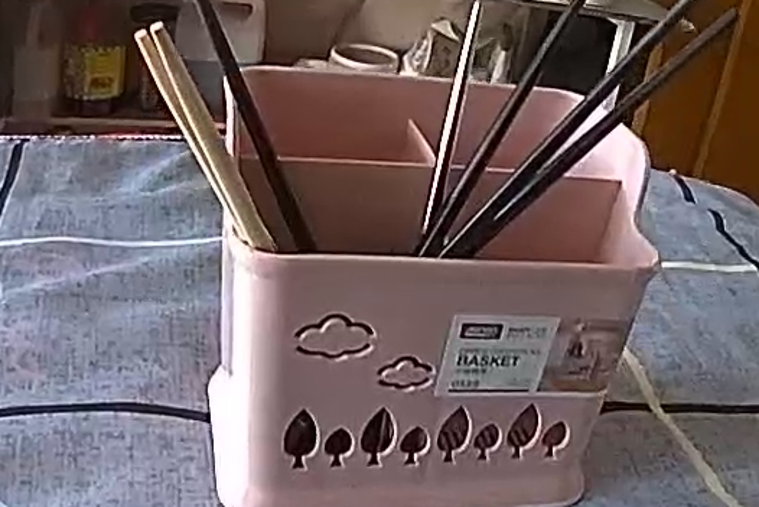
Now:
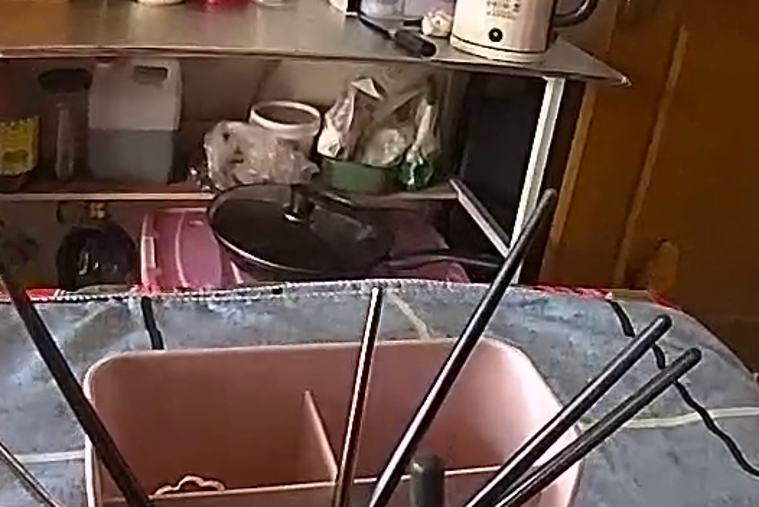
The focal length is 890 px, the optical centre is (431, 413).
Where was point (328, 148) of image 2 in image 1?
hidden
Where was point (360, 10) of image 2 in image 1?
out of view
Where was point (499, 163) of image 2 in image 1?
hidden
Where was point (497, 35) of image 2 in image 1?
out of view
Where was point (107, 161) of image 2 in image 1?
hidden
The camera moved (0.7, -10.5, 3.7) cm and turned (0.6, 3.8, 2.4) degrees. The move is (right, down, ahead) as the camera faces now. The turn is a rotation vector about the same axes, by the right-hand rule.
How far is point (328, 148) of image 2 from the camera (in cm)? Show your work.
Same point in image 1: hidden, so can't triangulate
Depth by eye ≈ 153.1 cm
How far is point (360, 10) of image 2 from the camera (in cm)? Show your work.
Same point in image 1: out of view, so can't triangulate
Depth by eye ≈ 137.0 cm
